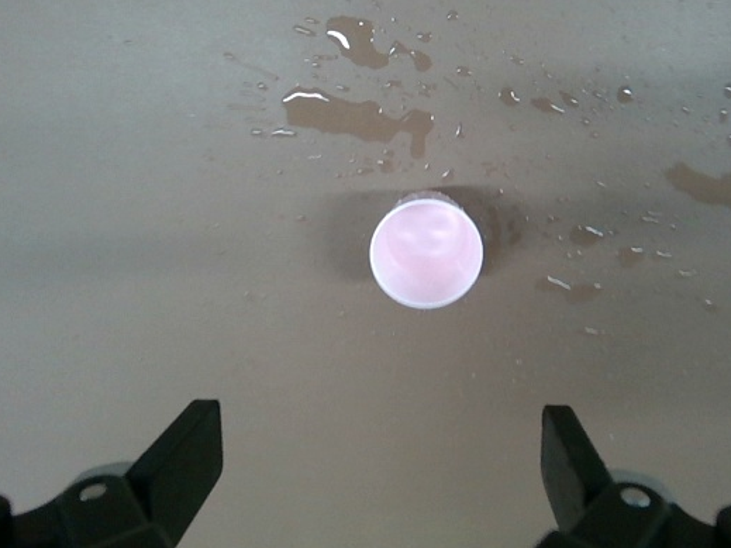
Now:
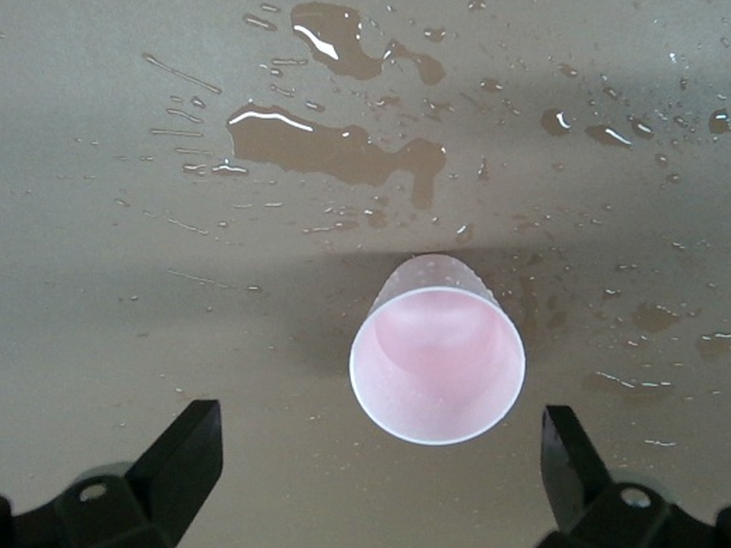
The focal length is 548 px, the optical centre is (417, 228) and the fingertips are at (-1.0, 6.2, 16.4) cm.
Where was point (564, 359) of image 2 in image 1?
[520, 268]
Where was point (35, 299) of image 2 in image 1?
[146, 228]
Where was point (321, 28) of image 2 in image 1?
[347, 34]
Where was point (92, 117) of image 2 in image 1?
[189, 98]
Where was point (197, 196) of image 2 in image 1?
[261, 152]
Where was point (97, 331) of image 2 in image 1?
[189, 251]
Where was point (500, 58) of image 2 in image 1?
[470, 52]
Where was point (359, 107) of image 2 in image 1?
[373, 88]
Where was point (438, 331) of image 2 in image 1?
[430, 245]
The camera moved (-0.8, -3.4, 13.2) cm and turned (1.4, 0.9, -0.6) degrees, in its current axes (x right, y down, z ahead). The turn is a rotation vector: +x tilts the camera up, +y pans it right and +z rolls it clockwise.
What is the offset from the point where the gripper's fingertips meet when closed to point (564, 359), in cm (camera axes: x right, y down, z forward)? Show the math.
In image 1: (520, 268)
Lens distortion: small
With the camera's turn undone = (520, 268) rotated by (-1.4, -0.9, 0.6) degrees = (511, 282)
Disparity in y = 282 - 359 = -77 px
Pixels from centre = 282 - 228 = 54 px
Depth = (focal length * move down - pixels from centre * move ahead) / disparity = (548 * (-3.4) - 54 * 13.2) / (-77) = (-1863.2 - 712.8) / (-77) = -2576 / (-77) = 33.5 cm
Right of the camera = (x - centre x) * depth / focal length = (564 - 417) * 33.5 / 548 = 9.0 cm
Down from the camera = (y - centre y) * depth / focal length = (359 - 228) * 33.5 / 548 = 8.0 cm
Offset = (right, down, depth) - fingertips = (9.0, 8.0, 33.5) - (-1.0, 6.2, 16.4) = (10.0, 1.8, 17.1) cm
Is that point where the fingertips would close? no
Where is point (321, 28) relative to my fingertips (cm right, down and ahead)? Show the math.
In image 1: (347, 34)
Lens distortion: small
With the camera's turn undone = (347, 34) rotated by (-1.4, -0.9, 0.6) degrees = (341, 48)
Disparity in x = 341 - 321 = 20 px
Pixels from centre = 341 - 417 = -76 px
Depth = (focal length * move right - pixels from centre * move ahead) / disparity = (548 * (-0.8) - (-76) * 13.2) / 20 = (-438.4 - (-1003.2)) / 20 = 564.8 / 20 = 28.2 cm
Right of the camera = (x - centre x) * depth / focal length = (321 - 417) * 28.2 / 548 = -4.9 cm
Down from the camera = (y - centre y) * depth / focal length = (28 - 228) * 28.2 / 548 = -10.3 cm
Offset = (right, down, depth) - fingertips = (-4.9, -10.3, 28.2) - (-1.0, 6.2, 16.4) = (-3.9, -16.5, 11.8) cm
Is that point where the fingertips would close? no
